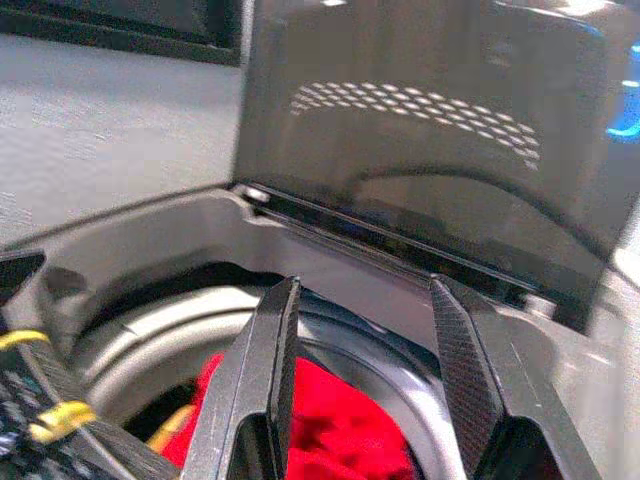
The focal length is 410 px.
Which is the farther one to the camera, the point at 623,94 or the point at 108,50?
the point at 108,50

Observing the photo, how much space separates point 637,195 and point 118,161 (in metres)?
0.587

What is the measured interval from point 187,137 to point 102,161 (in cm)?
13.5

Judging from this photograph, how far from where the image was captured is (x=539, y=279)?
13.44 inches

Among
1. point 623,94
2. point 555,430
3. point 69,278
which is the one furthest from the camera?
point 69,278

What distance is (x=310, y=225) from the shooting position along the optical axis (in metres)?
0.460

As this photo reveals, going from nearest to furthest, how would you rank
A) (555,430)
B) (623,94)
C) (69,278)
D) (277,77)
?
1. (555,430)
2. (623,94)
3. (69,278)
4. (277,77)

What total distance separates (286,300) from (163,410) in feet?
1.427

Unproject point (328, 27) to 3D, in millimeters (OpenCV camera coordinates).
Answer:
(9, -223, 433)

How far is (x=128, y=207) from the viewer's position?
0.455m

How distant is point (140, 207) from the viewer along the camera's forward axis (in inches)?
17.97

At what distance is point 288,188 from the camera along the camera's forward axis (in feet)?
1.641

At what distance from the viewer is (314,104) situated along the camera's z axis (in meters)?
0.460

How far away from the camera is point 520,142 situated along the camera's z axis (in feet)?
1.110

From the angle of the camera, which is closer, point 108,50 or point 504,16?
point 504,16

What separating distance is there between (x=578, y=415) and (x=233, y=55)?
63.2 cm

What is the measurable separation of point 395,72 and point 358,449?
1.138 ft

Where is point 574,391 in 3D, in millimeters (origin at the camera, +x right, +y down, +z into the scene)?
(152, 94, 241)

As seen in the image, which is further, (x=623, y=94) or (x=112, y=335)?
(x=112, y=335)

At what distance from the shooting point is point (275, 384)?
72mm

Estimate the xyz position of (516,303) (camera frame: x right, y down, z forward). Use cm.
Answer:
(16.1, 5.6, 33.1)

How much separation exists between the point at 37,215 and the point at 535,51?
0.572 metres

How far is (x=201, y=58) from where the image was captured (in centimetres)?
60.5
